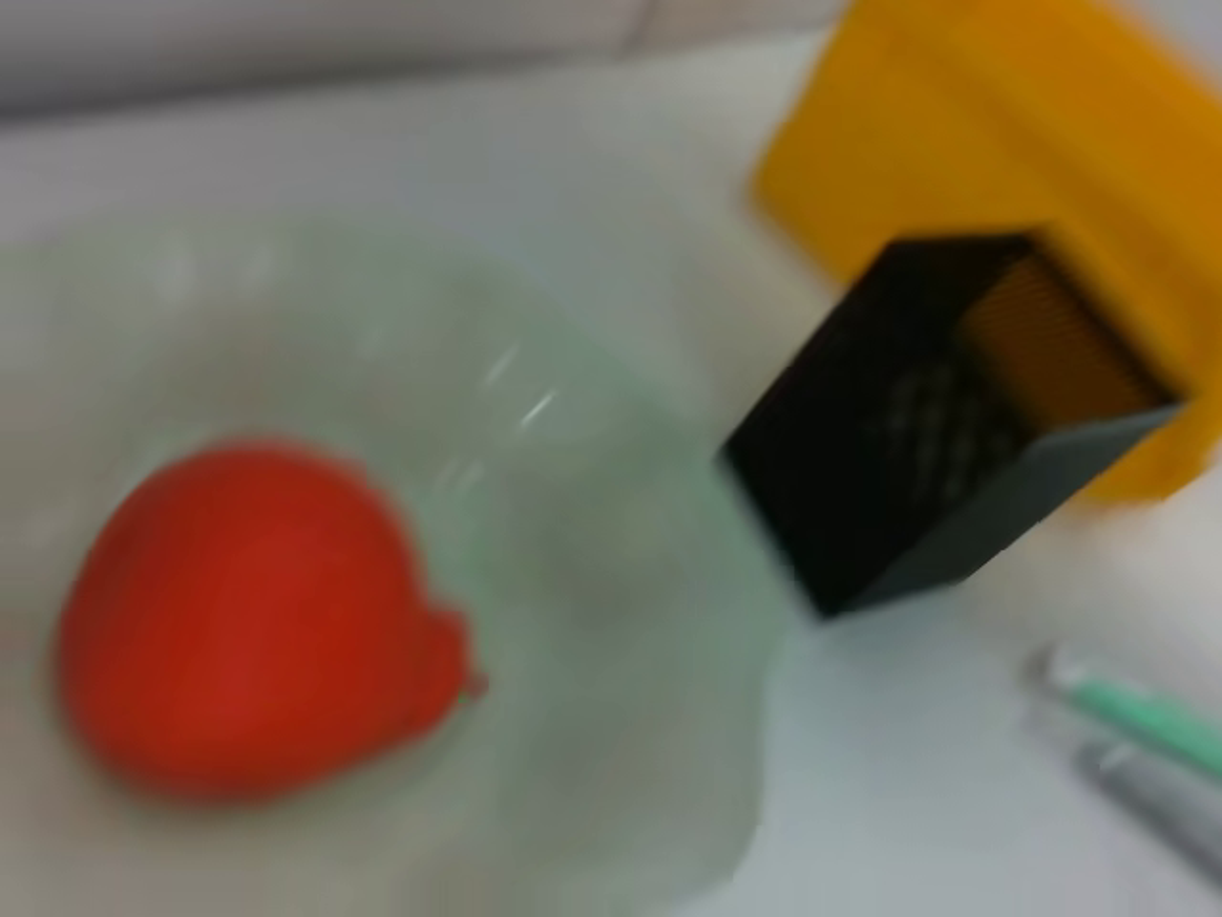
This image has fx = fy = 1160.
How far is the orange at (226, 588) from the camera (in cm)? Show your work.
Actual size ~ 7.8 cm
Endpoints: (168, 466), (317, 780)
Apparent size = sqrt((317 - 168)**2 + (780 - 466)**2) = 348 px
Depth = focal length * actual size / apparent size = 1160 * 7.8 / 348 = 26.0 cm
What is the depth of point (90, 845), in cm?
25.6
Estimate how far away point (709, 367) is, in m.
0.433
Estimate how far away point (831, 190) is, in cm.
47.6
